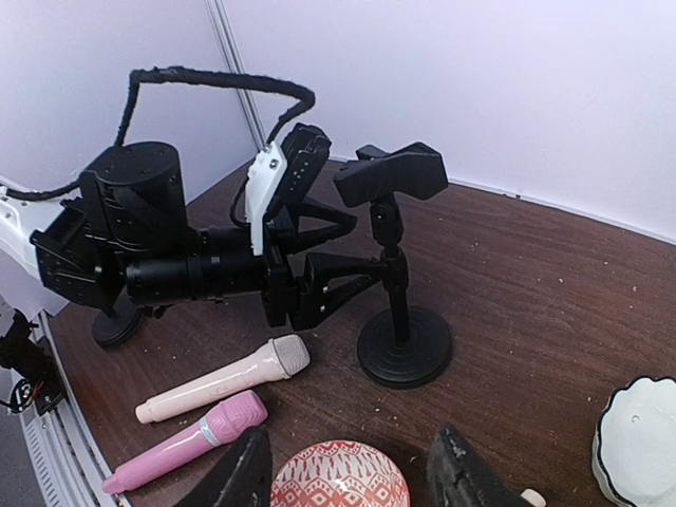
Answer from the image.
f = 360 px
Of the two, pixel <434, 203> and pixel <383, 189>, the farther is pixel <434, 203>.
Of the two, pixel <289, 410> and pixel <219, 469>, the farther is pixel <289, 410>.
Of the two, pixel <194, 425> and pixel <316, 286>, the farther is pixel <194, 425>.
Pixel <203, 428> lies at roughly 0.33m from the camera.
Pixel <194, 425> and pixel <383, 189> sit about 0.31m from each other.
Straight-line distance, pixel <434, 203> to pixel <203, 428>: 0.49m.
